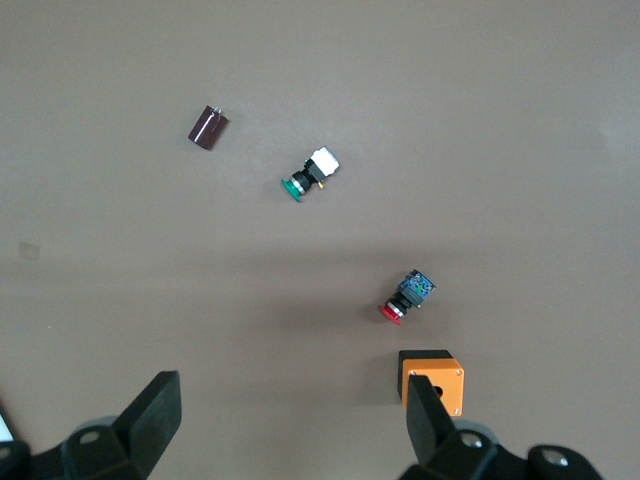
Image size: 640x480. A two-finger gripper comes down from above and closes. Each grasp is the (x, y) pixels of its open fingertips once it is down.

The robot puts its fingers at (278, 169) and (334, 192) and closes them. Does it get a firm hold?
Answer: Yes

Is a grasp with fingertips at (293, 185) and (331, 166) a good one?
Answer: No

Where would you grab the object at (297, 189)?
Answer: [[298, 159], [325, 192]]

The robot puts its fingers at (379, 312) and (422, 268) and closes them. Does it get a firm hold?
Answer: Yes

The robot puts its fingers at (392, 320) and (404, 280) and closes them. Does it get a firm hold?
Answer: No

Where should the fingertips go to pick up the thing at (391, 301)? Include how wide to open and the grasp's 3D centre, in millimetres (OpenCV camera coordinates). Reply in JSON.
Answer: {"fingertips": [[390, 283], [422, 307]], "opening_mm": 60, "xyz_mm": [122, 79, 564]}

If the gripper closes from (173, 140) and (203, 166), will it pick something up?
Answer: No

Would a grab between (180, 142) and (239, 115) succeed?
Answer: Yes

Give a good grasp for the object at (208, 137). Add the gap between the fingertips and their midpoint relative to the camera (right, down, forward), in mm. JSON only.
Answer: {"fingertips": [[193, 118], [225, 139]], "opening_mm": 51, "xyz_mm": [-155, -154, 528]}

